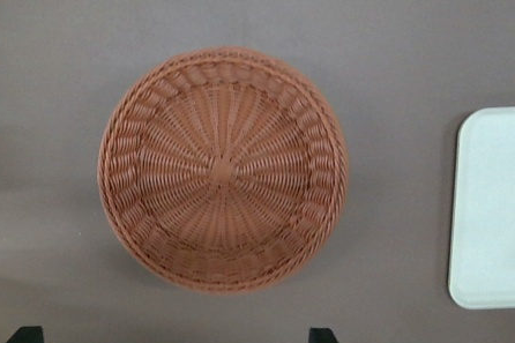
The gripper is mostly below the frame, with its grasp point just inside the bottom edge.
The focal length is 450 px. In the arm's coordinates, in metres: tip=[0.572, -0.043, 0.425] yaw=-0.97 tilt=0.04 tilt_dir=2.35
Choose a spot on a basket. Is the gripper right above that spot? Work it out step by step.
Basket: pixel (224, 168)
Going straight down, the gripper lands at: (214, 175)
Error right in the image ≈ 0.014 m
Error up in the image ≈ 0.010 m
Image right, in the arm's axes = (cos(yaw), sin(yaw)) = (cos(-0.97), sin(-0.97)) = (0.565, -0.825)
Image up, in the arm's axes = (-sin(yaw), cos(yaw)) = (0.825, 0.565)
Move = error right × image right + error up × image up = 0.014 × (0.565, -0.825) + 0.010 × (0.825, 0.565) = (0.016, -0.006) m
New position = tip + move = (0.572, -0.043) + (0.016, -0.006) = (0.588, -0.049) m
Length of the move = √(0.016² + (-0.006)²) = 0.017 m
Lined up (within 0.02 m)? 0.017 < 0.02, so yes
